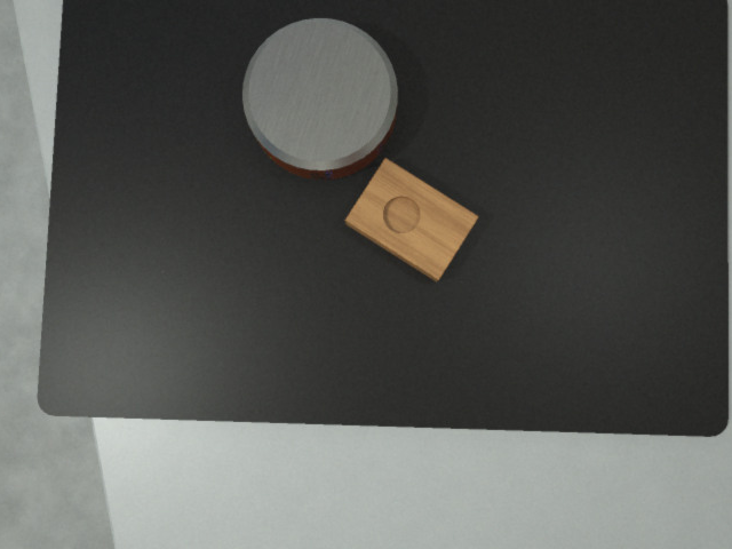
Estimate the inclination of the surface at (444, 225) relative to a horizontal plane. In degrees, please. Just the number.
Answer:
0
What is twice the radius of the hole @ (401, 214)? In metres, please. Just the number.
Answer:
0.02
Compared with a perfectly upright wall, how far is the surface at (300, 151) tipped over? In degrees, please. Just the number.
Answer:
89
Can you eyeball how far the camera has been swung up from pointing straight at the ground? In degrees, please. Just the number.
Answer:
4
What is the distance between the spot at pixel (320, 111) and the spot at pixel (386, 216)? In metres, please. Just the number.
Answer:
0.07
